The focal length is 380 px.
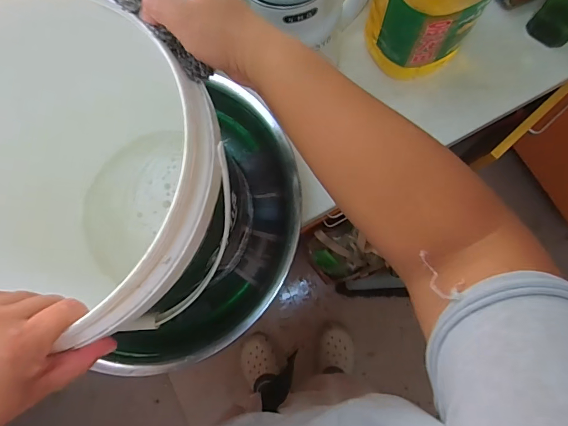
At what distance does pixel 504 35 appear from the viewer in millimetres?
678

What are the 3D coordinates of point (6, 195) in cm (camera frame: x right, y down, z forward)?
(-36.1, -2.6, 51.1)

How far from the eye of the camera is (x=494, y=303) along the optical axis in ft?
0.72

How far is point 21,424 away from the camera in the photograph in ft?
4.46

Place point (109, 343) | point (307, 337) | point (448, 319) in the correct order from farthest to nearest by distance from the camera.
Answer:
point (307, 337)
point (109, 343)
point (448, 319)

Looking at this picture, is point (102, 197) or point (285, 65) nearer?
point (285, 65)

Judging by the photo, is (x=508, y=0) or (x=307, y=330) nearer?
(x=508, y=0)

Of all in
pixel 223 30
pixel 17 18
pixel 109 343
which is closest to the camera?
pixel 223 30

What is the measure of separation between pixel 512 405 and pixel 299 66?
0.764 feet

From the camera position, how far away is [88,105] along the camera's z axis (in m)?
0.57

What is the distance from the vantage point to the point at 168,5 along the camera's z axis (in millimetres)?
265

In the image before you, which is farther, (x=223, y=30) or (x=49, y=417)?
(x=49, y=417)

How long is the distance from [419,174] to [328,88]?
0.09 m

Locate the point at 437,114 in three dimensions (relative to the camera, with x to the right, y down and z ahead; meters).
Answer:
(0.265, -0.171, 0.630)

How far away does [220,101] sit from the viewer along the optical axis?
0.63 metres

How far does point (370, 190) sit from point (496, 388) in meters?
0.14

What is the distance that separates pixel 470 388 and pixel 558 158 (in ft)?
4.19

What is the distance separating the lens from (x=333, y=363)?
4.156ft

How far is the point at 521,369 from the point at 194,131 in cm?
24.7

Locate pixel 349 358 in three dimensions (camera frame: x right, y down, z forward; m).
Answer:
(0.214, 0.459, 1.275)

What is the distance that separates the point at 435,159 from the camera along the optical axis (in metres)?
0.26

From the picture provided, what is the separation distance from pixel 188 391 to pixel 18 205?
1077 mm

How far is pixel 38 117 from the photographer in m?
0.52
